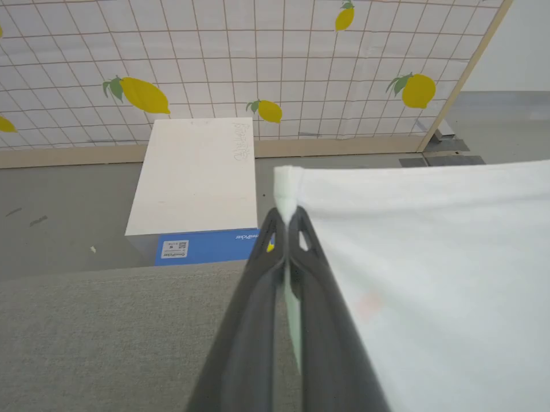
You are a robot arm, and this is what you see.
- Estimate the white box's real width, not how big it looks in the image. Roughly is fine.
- 22 centimetres.
